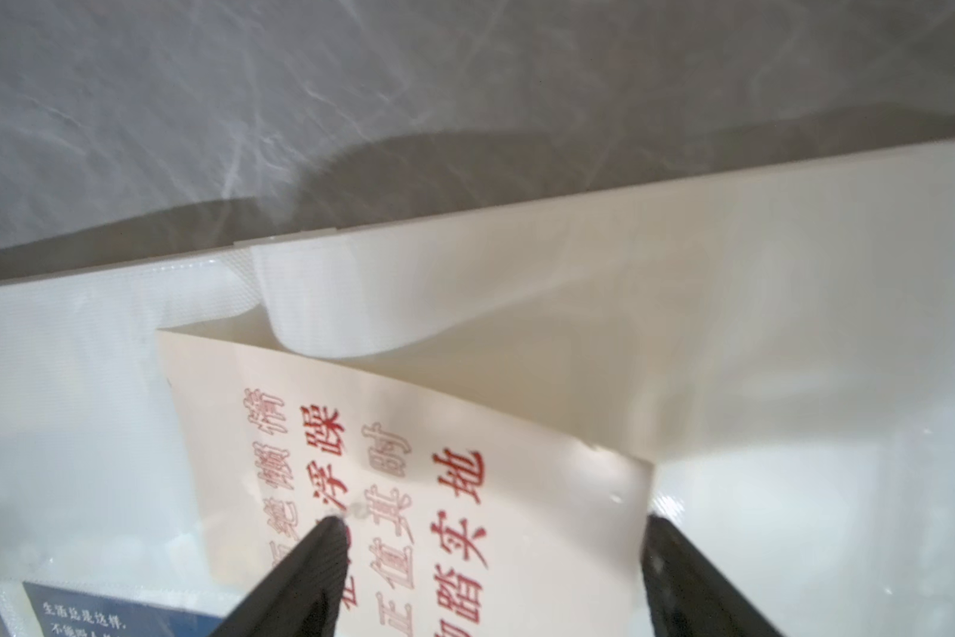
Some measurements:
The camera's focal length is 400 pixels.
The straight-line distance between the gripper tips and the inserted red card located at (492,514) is 0.005 meters.
